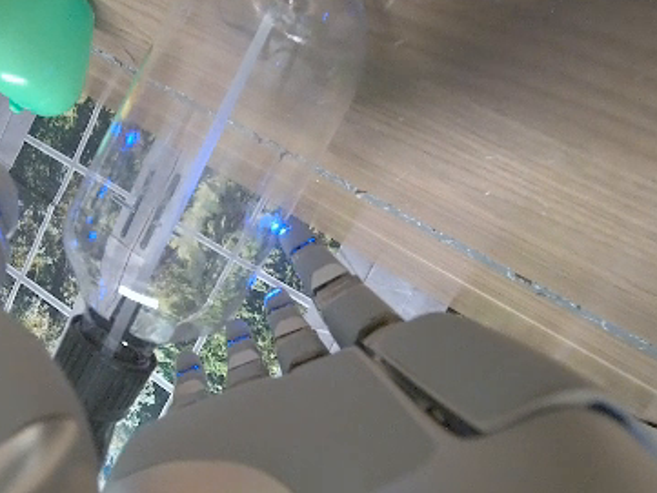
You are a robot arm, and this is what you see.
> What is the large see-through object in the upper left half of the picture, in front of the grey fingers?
It is a clear plastic bottle.
> please estimate depth for pixel x=505, y=291
Answer in centimeters.
Around 34.5 cm.
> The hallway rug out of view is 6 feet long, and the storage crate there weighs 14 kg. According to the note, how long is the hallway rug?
6 feet
> Work out which of pixel x=470, y=208 and pixel x=634, y=15 is closer to the camera.
Pixel x=634, y=15.
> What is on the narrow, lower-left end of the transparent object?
A dark, ribbed cap-like piece
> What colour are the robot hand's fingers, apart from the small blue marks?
Grey
